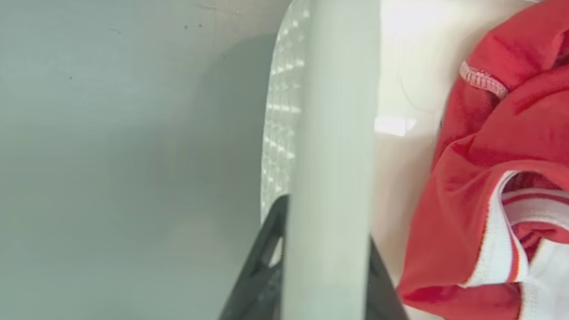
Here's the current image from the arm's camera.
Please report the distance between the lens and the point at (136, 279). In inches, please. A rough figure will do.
about 8 in
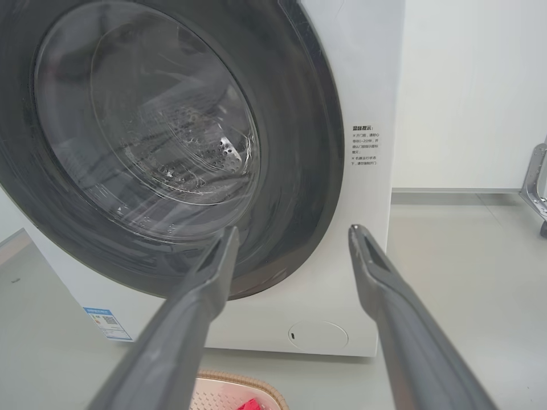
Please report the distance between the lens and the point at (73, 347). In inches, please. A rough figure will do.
about 26 in
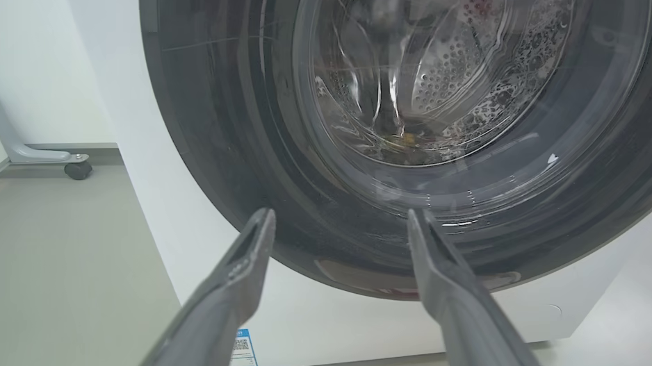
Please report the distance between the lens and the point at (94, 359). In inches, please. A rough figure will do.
about 21 in
